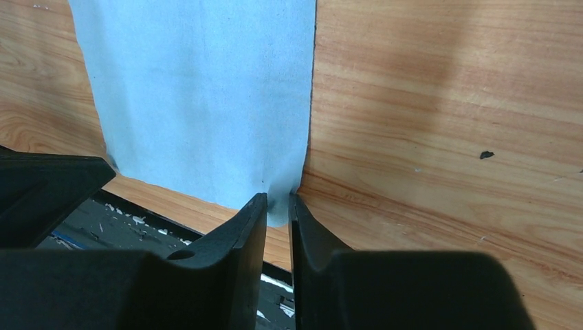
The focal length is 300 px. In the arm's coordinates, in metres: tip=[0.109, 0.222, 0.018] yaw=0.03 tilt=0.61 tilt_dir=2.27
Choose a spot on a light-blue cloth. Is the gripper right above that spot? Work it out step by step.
Light-blue cloth: at (199, 64)
Where the gripper would land: (281, 197)
Gap right in the image ≈ -0.041 m
Gap up in the image ≈ 0.064 m
Image right, in the arm's axes = (cos(yaw), sin(yaw)) = (cos(0.03), sin(0.03)) = (1.000, 0.030)
Image up, in the arm's axes = (-sin(yaw), cos(yaw)) = (-0.030, 1.000)
Move = gap right * image right + gap up * image up = -0.041 * (1.000, 0.030) + 0.064 * (-0.030, 1.000) = (-0.043, 0.063) m
New position = tip + move = (0.109, 0.222) + (-0.043, 0.063) = (0.066, 0.285) m
Length of the move = sqrt((-0.043)^2 + 0.063^2) = 0.076 m
Lined up (within 0.02 m)? 0.076 >= 0.02, so no
